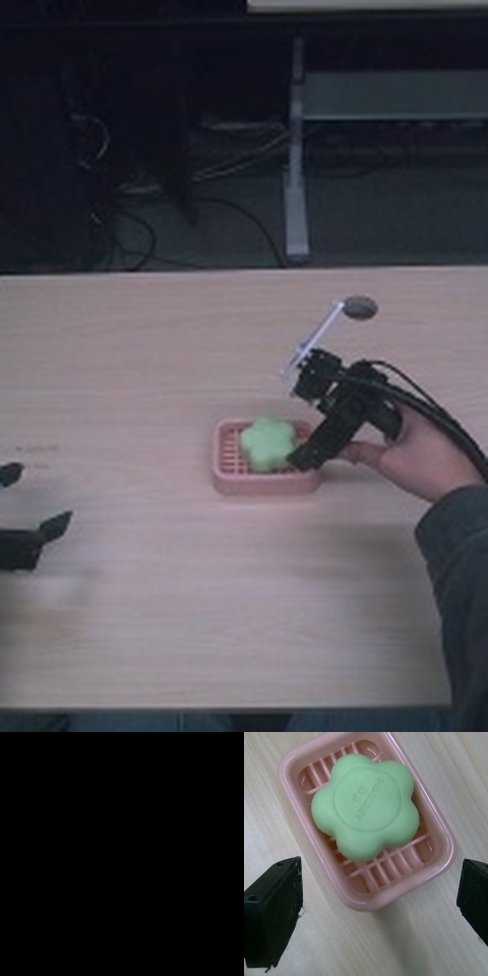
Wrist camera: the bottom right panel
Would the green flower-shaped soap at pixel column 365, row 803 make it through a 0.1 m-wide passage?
yes
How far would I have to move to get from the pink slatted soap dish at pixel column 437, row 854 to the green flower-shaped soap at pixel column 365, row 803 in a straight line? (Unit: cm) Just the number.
6.0
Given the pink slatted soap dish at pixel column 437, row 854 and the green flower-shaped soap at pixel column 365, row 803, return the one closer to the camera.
green flower-shaped soap
